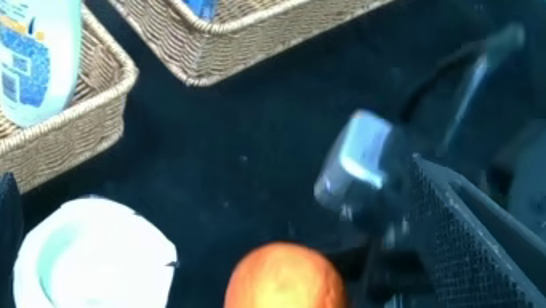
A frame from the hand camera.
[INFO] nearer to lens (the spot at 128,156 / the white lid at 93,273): the white lid at 93,273
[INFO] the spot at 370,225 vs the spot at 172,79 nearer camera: the spot at 370,225
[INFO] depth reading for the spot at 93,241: 13.1 in
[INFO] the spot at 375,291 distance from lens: 9.9 in
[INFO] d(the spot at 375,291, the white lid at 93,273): 7.1 in
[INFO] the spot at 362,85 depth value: 22.1 in
